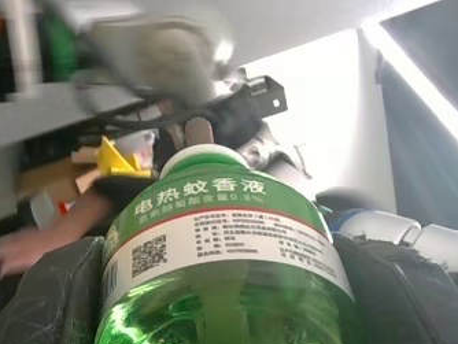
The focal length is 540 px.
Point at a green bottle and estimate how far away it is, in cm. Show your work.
Position in the image: (231, 300)
Opposite edges: (103, 282), (353, 304)
Size in pixels = √((353 − 103)² + (304 − 282)²) = 251 px
Real size ≈ 3.7 cm
Depth = focal length × real size / size in pixels = 540 × 3.7 / 251 = 8.0 cm
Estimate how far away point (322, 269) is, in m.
0.078
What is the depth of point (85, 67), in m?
0.356
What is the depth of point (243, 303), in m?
0.077
